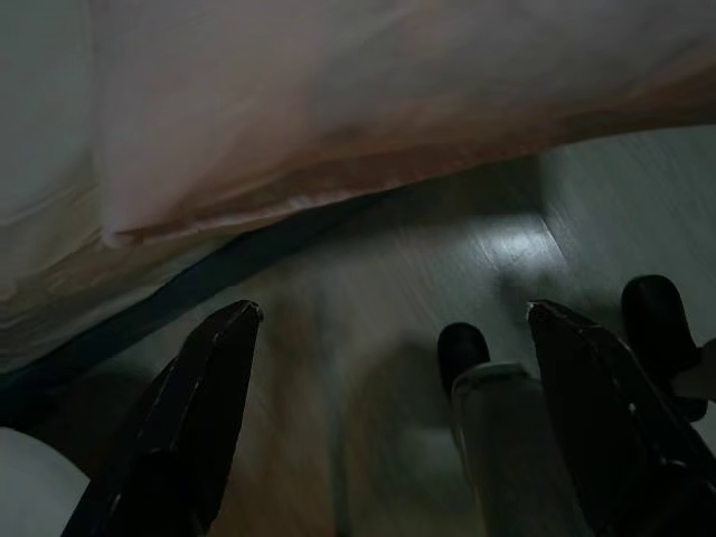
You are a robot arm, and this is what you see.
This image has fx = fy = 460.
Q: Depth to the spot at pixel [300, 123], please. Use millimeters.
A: Estimated at 165 mm.
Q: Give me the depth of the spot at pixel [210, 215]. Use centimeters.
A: Somewhere near 22.5 cm.
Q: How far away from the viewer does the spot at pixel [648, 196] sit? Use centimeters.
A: Its depth is about 60.7 cm.
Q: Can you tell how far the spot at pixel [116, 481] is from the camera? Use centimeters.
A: The camera is 6.1 cm from the spot at pixel [116, 481].
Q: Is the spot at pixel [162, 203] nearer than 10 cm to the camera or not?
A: no
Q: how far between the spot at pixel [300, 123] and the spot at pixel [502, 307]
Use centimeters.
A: roughly 52.8 cm
